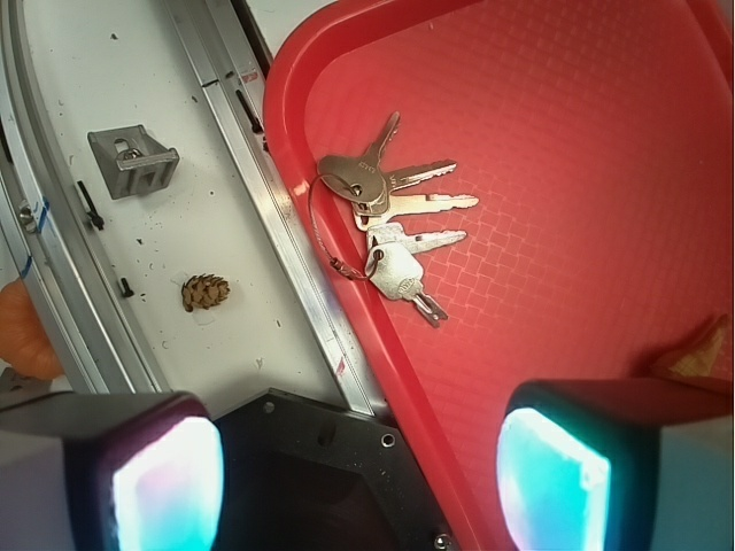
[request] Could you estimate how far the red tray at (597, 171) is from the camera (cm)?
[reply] 19.8 cm
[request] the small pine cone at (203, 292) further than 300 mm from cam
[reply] no
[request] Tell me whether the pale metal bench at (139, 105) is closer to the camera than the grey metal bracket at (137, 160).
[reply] no
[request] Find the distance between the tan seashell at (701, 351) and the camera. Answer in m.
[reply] 0.186 m
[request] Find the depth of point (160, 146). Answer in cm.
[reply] 19.8 cm
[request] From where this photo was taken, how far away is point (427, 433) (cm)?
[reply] 17.9 cm
